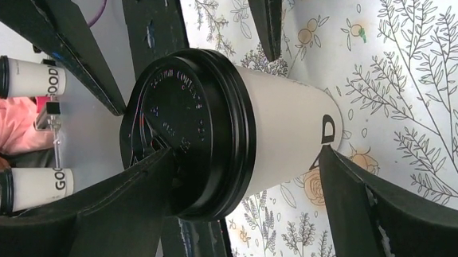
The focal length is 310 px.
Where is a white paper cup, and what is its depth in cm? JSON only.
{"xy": [18, 79], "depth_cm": 62.6}
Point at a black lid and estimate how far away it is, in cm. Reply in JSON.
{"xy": [197, 109], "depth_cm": 13.6}
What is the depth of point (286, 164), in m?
0.166
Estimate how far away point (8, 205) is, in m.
0.545
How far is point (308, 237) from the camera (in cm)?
23.7
